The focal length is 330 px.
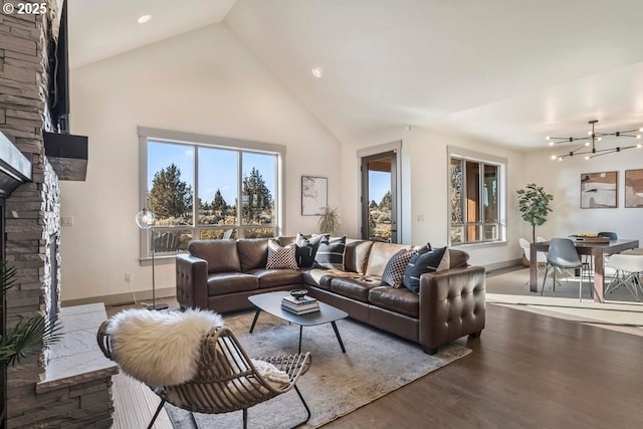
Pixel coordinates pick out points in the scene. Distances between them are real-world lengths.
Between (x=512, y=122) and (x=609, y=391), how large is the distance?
173 inches

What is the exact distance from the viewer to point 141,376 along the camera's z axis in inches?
55.1

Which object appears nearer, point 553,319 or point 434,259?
point 434,259

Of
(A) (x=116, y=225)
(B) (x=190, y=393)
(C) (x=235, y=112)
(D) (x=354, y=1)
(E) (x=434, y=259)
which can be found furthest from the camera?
(C) (x=235, y=112)

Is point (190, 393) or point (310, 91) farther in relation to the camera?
point (310, 91)

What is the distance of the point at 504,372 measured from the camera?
2.57 metres

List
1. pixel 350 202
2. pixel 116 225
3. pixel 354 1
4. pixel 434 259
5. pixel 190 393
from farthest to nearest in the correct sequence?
1. pixel 350 202
2. pixel 116 225
3. pixel 354 1
4. pixel 434 259
5. pixel 190 393

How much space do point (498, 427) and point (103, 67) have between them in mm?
5656

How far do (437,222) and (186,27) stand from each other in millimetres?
5057

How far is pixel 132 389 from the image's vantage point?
2.41m

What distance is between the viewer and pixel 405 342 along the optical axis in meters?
3.15

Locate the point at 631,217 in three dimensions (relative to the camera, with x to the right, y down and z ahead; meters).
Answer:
(6.02, 0.06, 6.43)

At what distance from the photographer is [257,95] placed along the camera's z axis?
579 centimetres

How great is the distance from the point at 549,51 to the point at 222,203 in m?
4.79

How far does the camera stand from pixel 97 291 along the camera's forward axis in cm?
439

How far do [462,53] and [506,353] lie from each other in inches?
128

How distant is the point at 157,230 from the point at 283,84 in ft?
11.0

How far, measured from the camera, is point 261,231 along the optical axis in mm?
5957

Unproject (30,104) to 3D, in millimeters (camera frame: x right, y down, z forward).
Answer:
(-1504, -566, 1711)

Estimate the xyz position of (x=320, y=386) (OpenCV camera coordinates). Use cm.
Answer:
(0, 123, 237)

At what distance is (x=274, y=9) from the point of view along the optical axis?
4.56 metres

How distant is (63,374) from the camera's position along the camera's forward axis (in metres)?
1.80
